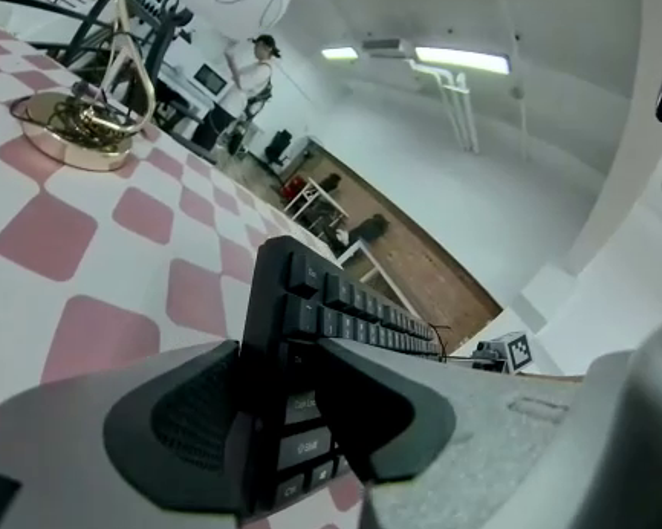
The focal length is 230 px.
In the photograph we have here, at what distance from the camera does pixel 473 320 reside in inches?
103.08

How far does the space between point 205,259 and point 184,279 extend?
0.181 feet

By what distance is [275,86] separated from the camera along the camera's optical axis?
176.78 inches

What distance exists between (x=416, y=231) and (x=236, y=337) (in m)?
3.414

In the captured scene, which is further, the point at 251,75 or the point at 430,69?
the point at 430,69

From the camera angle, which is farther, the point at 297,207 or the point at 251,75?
the point at 297,207

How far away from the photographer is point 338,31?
3.402 m

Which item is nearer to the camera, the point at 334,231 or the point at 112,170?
the point at 112,170

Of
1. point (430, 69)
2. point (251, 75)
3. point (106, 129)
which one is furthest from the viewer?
point (430, 69)

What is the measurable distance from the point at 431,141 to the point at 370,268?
2.344m

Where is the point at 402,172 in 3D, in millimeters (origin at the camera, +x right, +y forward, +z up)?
(1237, 3671, 1490)

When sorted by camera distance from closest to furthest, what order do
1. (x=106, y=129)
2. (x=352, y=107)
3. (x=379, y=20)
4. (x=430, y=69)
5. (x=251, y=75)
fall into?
(x=106, y=129), (x=251, y=75), (x=430, y=69), (x=379, y=20), (x=352, y=107)

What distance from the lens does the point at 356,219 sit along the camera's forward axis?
398.6cm

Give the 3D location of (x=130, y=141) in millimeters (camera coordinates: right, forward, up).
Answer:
(-271, 214, 163)

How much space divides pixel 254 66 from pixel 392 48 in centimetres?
193.0

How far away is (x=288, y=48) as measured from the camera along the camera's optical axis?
396.2 cm

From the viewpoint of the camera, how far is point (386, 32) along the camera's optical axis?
2.710 m

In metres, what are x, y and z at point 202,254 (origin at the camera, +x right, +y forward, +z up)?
(-0.156, 0.257, 0.008)

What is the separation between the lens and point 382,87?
14.319ft

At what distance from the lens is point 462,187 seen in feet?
10.030

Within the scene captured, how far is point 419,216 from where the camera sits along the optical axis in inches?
130.98

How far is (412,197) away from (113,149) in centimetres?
371.8

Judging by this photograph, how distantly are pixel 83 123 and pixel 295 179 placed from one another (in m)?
4.738
